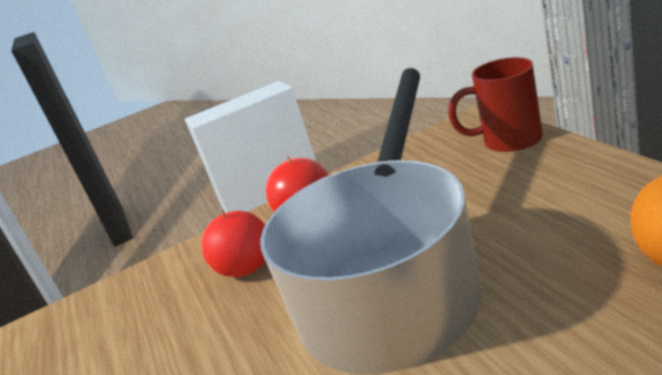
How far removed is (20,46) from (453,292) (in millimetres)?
2534

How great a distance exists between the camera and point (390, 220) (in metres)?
0.596

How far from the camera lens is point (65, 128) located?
2.660 m

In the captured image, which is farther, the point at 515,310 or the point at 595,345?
the point at 515,310

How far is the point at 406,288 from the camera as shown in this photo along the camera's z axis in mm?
437

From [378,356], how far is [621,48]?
1626 millimetres

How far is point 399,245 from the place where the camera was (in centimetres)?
60.6

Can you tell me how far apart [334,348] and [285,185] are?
235 mm

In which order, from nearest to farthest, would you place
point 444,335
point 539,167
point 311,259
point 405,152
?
point 444,335, point 311,259, point 539,167, point 405,152

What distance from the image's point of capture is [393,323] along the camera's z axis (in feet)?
1.472

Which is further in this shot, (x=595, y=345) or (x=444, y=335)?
(x=444, y=335)

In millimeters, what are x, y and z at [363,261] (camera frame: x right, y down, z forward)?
(32, 72, 600)

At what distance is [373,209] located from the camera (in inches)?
23.32

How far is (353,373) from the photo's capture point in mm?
482

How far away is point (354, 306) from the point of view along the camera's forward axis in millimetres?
441

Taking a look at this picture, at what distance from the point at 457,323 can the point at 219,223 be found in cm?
26.5

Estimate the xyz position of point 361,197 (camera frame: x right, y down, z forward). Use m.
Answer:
(0.029, 0.010, 0.587)
